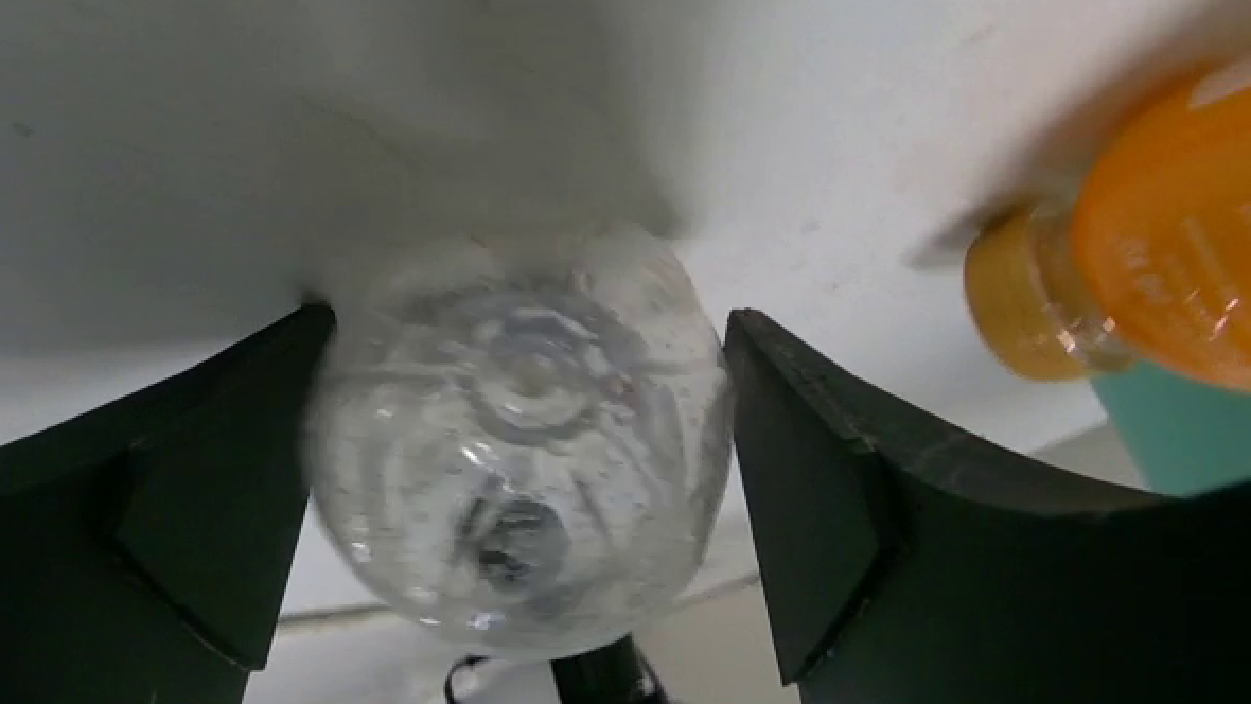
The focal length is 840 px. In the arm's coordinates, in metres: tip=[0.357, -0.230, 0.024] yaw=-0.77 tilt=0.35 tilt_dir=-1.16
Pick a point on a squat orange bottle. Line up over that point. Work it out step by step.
Squat orange bottle: pixel (1156, 244)
Going straight down, the gripper lands at: (510, 277)
Gap right in the image ≈ 0.110 m
Gap up in the image ≈ 0.008 m
Image right, in the arm's axes = (cos(yaw), sin(yaw)) = (cos(-0.77), sin(-0.77)) = (0.718, -0.696)
Image up, in the arm's axes = (-sin(yaw), cos(yaw)) = (0.696, 0.718)
Move = gap right × image right + gap up × image up = 0.110 × (0.718, -0.696) + 0.008 × (0.696, 0.718) = (0.085, -0.071) m
New position = tip + move = (0.357, -0.230) + (0.085, -0.071) = (0.442, -0.301) m
Distance to move = √(0.085² + (-0.071)²) = 0.111 m
Lined up already (within 0.02 m)? 0.111 ≥ 0.02, so no
